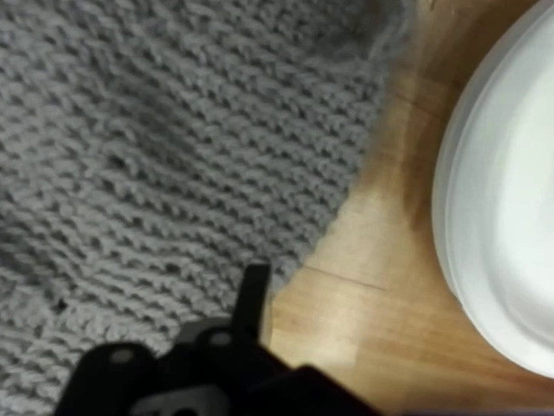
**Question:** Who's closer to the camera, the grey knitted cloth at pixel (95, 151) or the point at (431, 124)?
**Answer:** The grey knitted cloth at pixel (95, 151)

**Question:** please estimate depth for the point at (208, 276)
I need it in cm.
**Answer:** About 17.9 cm

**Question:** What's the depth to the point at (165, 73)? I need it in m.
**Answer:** About 0.159 m

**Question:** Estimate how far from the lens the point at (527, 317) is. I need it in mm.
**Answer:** About 189 mm

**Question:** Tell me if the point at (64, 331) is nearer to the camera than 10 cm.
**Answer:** No

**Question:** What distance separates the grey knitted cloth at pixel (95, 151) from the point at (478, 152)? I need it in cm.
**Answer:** About 11.3 cm

